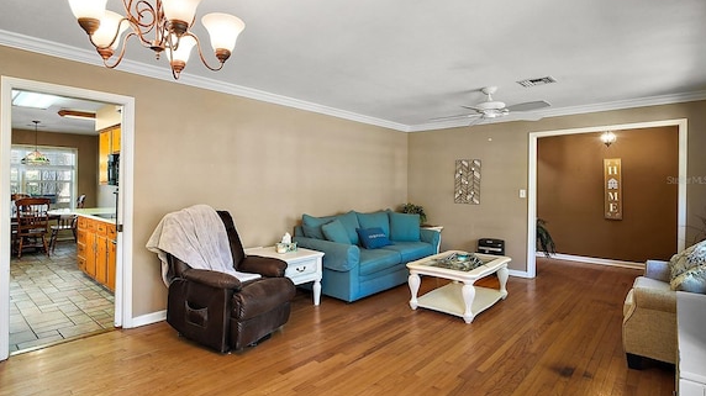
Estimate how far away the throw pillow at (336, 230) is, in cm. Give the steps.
Opposite edges: (321, 226), (351, 244)
Actual span ~ 44.2 cm
Apparent span = sqrt((351 - 321)**2 + (244 - 226)**2) = 35 px
Focal length ~ 370 px
Depth = focal length * actual span / apparent span = 370 * 44.2 / 35 = 467.3 cm
